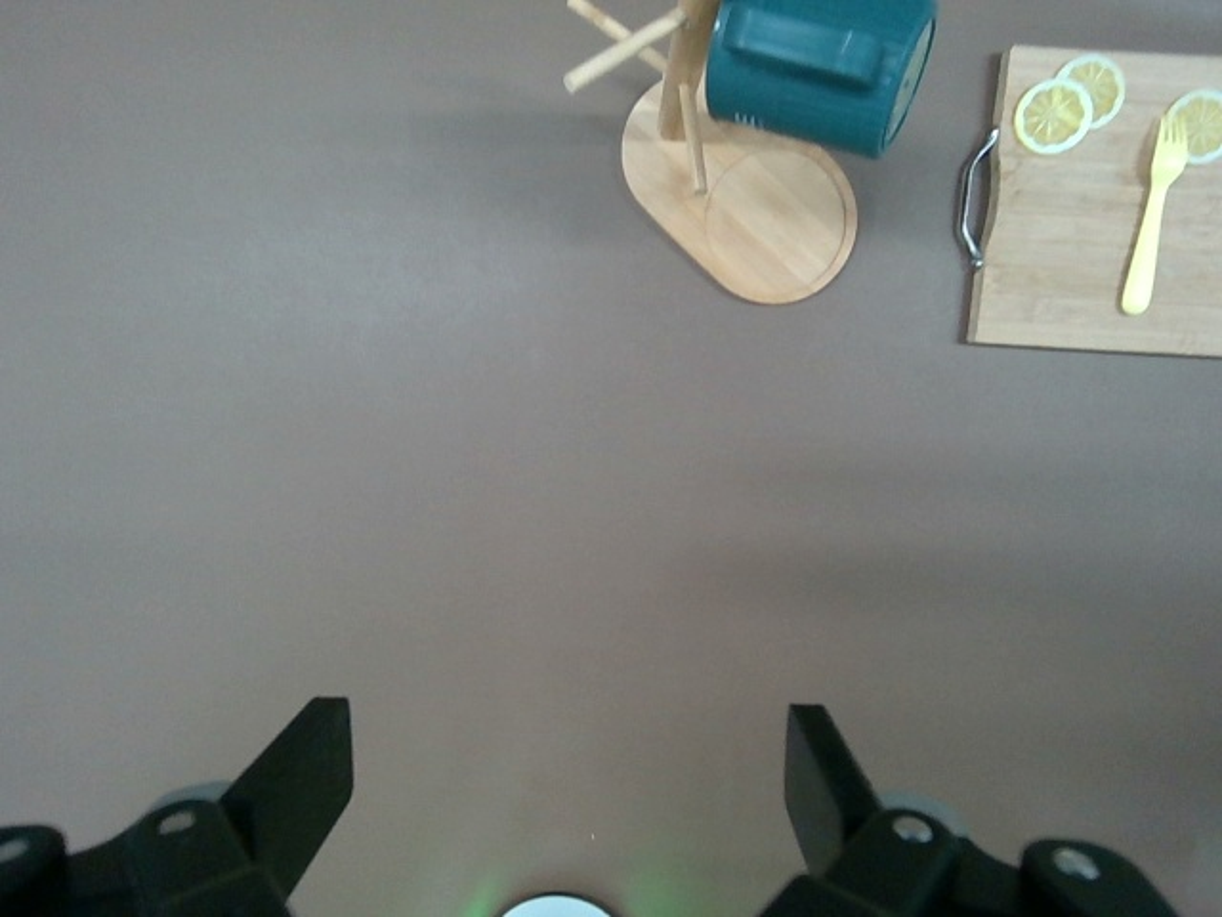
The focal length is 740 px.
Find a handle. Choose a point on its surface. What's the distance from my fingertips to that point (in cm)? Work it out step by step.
Where the fingertips would meet: pixel (570, 746), depth ≈ 16.4 cm
Handle: pixel (1138, 285), depth ≈ 62.1 cm
Forward = object depth − fingertip depth = 62.1 − 16.4 = 45.7 cm
Right of the fingertips ≈ 45.2 cm
Down from the fingertips ≈ -21.6 cm
Total distance = √(forward² + right² + down²) = √(45.7² + 45.2² + (-21.6)²) = 67.8 cm
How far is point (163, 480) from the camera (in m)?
0.666
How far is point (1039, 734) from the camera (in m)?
0.701
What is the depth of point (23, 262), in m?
0.638
